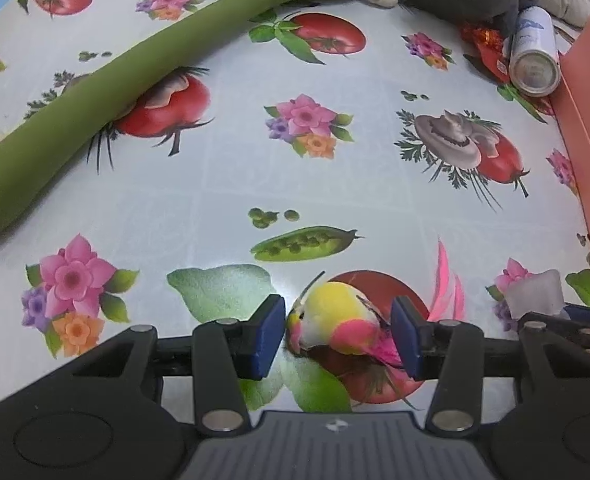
* **closer: the flowered worktop at <235, 177> or the small toy bird at <335, 319>:** the small toy bird
* **the point at <417, 396> distance from lens:** 6.8 inches
* **the point at <73, 174> distance from lens:** 7.5 inches
* **the small toy bird at <335, 319> to the point at <101, 180> dist:** 5.6 inches
* **the point at <175, 294> distance to camera:** 6.9 inches
* **the point at <141, 385> distance from viewpoint:** 2.9 inches
* **depth at the point at <308, 342>:** 6.2 inches
* **distance camera to the point at <491, 187>:** 10.3 inches
